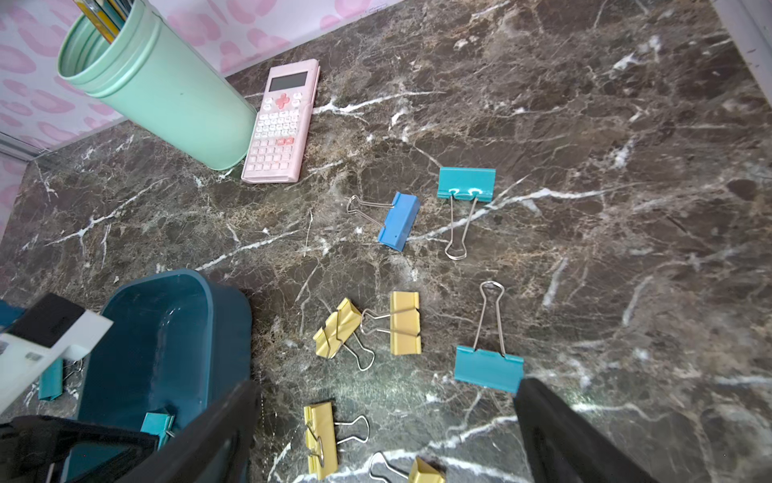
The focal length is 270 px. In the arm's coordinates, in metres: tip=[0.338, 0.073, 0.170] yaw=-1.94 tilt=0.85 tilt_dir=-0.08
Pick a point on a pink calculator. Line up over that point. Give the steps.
Pink calculator: pixel (274, 156)
Where the gripper would land: (440, 366)
Gap right in the picture: about -0.186 m
Gap up in the picture: about 0.220 m
Picture right, in the arm's axes = (cos(yaw), sin(yaw)) = (cos(-1.94), sin(-1.94)) = (-0.361, -0.933)
Picture up, in the arm's axes = (-sin(yaw), cos(yaw)) = (0.933, -0.361)
Move = gap right * picture right + gap up * picture up = -0.186 * (-0.361, -0.933) + 0.220 * (0.933, -0.361) = (0.272, 0.094) m
Target = tip + move = (0.338, 0.073) + (0.272, 0.094) = (0.610, 0.167) m
Distance to move = sqrt(0.272^2 + 0.094^2) = 0.288 m
Already lined up (within 0.02 m)? 0.288 >= 0.02, so no
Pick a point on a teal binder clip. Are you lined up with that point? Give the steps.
Teal binder clip: pixel (465, 183)
Where the gripper would land: (440, 366)
Gap right in the picture: about 0.035 m
Gap up in the picture: about 0.149 m
Picture right, in the arm's axes = (cos(yaw), sin(yaw)) = (cos(-1.94), sin(-1.94)) = (-0.361, -0.933)
Picture up, in the arm's axes = (-sin(yaw), cos(yaw)) = (0.933, -0.361)
Move = gap right * picture right + gap up * picture up = 0.035 * (-0.361, -0.933) + 0.149 * (0.933, -0.361) = (0.126, -0.086) m
Target = tip + move = (0.338, 0.073) + (0.126, -0.086) = (0.464, -0.013) m
Distance to move = sqrt(0.126^2 + (-0.086)^2) = 0.153 m
Lined up (within 0.02 m)? 0.153 >= 0.02, so no
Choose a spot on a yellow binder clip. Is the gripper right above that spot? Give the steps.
Yellow binder clip: pixel (403, 331)
Where the gripper would land: (440, 366)
Gap right in the picture: about -0.028 m
Gap up in the picture: about 0.027 m
Picture right, in the arm's axes = (cos(yaw), sin(yaw)) = (cos(-1.94), sin(-1.94)) = (-0.361, -0.933)
Picture up, in the arm's axes = (-sin(yaw), cos(yaw)) = (0.933, -0.361)
Move = gap right * picture right + gap up * picture up = -0.028 * (-0.361, -0.933) + 0.027 * (0.933, -0.361) = (0.035, 0.016) m
Target = tip + move = (0.338, 0.073) + (0.035, 0.016) = (0.373, 0.089) m
Distance to move = sqrt(0.035^2 + 0.016^2) = 0.038 m
Lined up (within 0.02 m)? 0.038 >= 0.02, so no
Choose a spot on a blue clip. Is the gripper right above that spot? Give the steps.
Blue clip: pixel (400, 217)
Where the gripper would land: (440, 366)
Gap right in the picture: about -0.028 m
Gap up in the picture: about 0.125 m
Picture right, in the arm's axes = (cos(yaw), sin(yaw)) = (cos(-1.94), sin(-1.94)) = (-0.361, -0.933)
Picture up, in the arm's axes = (-sin(yaw), cos(yaw)) = (0.933, -0.361)
Move = gap right * picture right + gap up * picture up = -0.028 * (-0.361, -0.933) + 0.125 * (0.933, -0.361) = (0.127, -0.019) m
Target = tip + move = (0.338, 0.073) + (0.127, -0.019) = (0.465, 0.054) m
Distance to move = sqrt(0.127^2 + (-0.019)^2) = 0.128 m
Lined up (within 0.02 m)? 0.128 >= 0.02, so no
